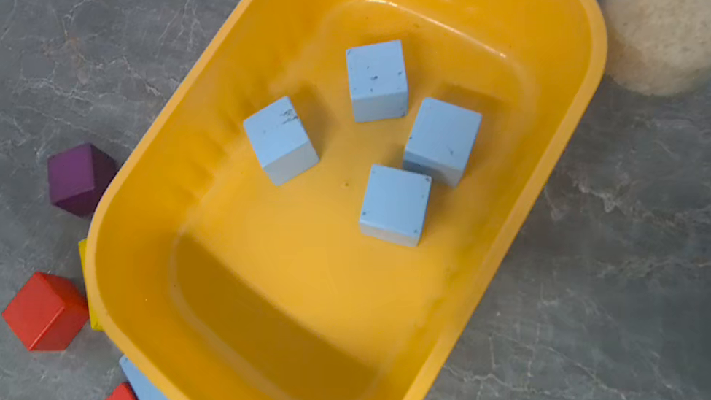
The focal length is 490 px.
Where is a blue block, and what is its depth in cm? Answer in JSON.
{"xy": [378, 78], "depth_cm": 25.8}
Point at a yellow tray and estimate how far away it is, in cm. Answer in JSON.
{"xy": [270, 312], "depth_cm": 26.4}
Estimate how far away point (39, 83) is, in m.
0.353
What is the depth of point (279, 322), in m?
0.261
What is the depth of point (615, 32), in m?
0.245
